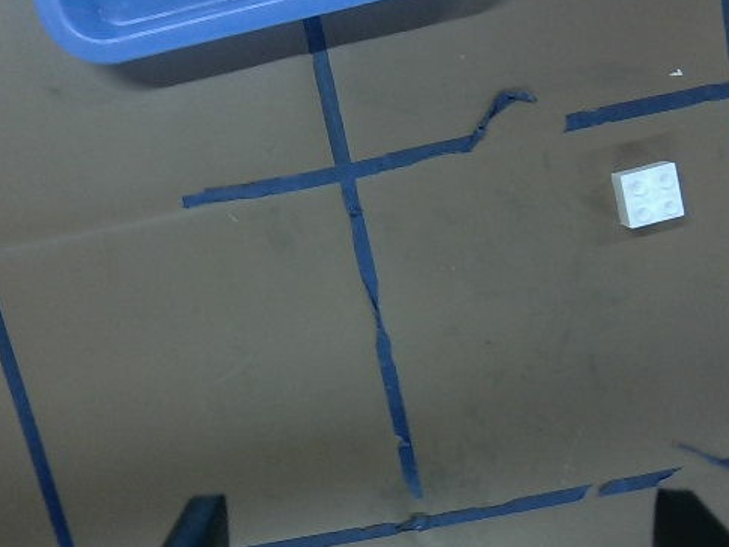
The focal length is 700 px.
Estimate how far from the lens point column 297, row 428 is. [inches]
Maybe 18.1 in.

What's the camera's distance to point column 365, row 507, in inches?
18.4 in, roughly.

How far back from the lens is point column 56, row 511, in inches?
Looks like 18.9 in.

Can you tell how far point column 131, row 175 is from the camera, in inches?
Maybe 17.0 in.

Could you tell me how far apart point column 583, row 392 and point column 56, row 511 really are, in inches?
I'd say 14.1 in.

